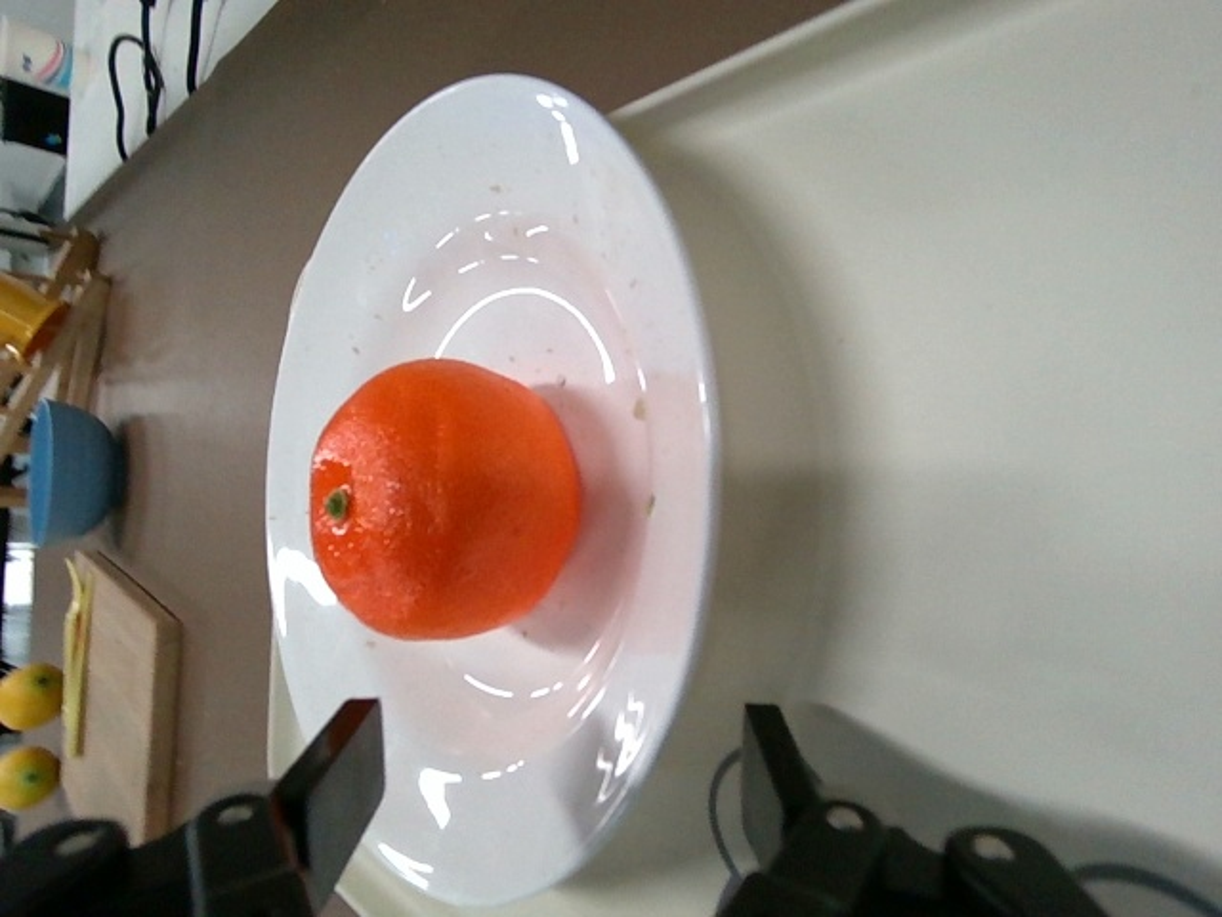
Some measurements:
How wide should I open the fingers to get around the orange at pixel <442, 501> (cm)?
7 centimeters.
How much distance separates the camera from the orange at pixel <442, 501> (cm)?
16 centimeters.
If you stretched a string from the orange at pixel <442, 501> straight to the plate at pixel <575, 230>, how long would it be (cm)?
8 centimeters.
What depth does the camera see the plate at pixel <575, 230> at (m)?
0.18 meters.
